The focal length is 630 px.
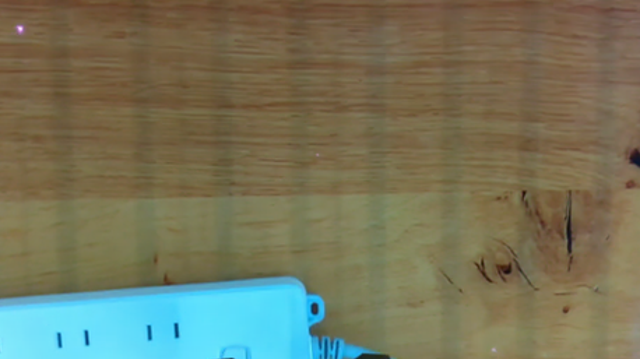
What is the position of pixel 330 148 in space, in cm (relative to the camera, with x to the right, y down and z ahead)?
(0.5, -1.6, 33.0)

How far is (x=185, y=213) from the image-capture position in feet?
1.068

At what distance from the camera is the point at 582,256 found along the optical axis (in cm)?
34.1

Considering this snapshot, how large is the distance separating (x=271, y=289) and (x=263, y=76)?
10.9cm

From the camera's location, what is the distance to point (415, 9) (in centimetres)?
33.0

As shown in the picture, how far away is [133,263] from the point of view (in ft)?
1.065

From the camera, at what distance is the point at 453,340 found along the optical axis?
1.108 feet

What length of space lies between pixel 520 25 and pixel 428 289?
0.477ft

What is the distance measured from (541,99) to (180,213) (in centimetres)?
19.7

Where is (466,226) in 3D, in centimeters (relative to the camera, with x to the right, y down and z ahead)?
(7.7, 2.5, 33.6)

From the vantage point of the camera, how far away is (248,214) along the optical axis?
0.328 m

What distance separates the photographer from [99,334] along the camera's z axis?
0.973 ft

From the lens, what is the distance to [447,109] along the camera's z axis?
1.093 feet

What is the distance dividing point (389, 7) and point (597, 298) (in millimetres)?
190

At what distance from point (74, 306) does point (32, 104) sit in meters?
0.105

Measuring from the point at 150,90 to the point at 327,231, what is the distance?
0.383 feet

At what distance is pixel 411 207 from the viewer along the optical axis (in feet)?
1.095

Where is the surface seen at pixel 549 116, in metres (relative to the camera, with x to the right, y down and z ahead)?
(0.120, -0.033, 0.337)
